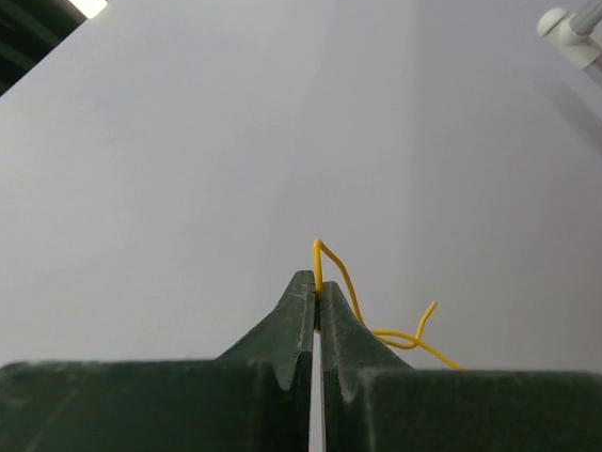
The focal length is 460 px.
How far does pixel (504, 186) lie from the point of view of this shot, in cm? Its depth is about 49.6 centimetres.
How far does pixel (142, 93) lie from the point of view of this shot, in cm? Its depth is about 53.9 centimetres.
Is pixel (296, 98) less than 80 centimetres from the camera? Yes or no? yes
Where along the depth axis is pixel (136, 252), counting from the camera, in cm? Roughly 52.8 centimetres from the viewpoint.
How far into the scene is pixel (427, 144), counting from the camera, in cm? Depth: 50.7 centimetres.
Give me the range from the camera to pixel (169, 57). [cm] I'd say 53.9 centimetres.
